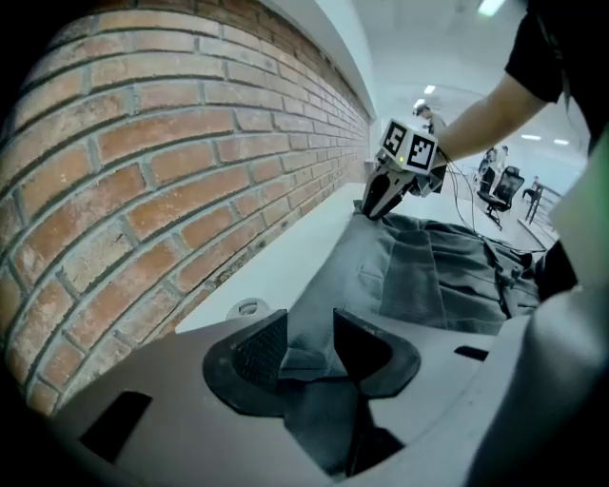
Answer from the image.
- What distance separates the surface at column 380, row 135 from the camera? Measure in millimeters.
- Approximately 1974 millimeters.
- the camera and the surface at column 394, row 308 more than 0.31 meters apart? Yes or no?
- no
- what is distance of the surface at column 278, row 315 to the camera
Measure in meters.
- It's roughly 0.084 meters from the lens.
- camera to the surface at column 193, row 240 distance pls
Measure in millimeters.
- 207 millimeters.
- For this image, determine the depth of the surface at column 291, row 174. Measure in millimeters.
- Depth: 419 millimeters.
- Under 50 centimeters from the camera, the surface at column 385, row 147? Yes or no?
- yes
